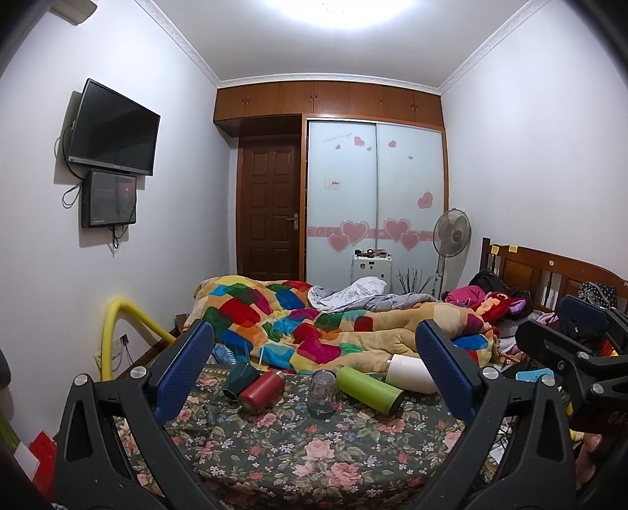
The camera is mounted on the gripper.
Question: From where the camera sits, does point x=123, y=273 lie nearer than point x=331, y=104?
Answer: yes

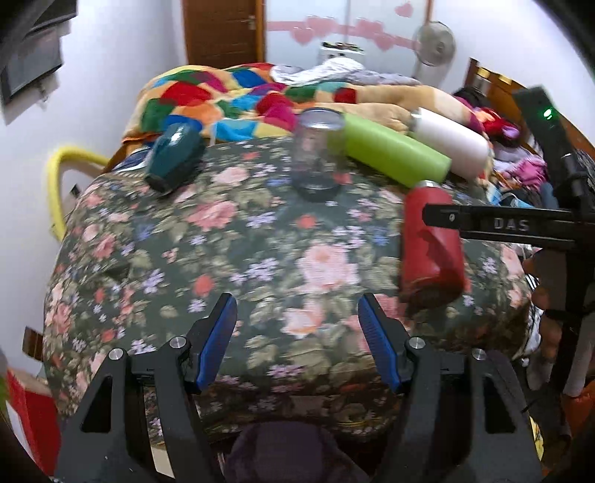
Question: From where the camera sits, does point x=216, y=236 lie nearer than point x=192, y=350?
Answer: no

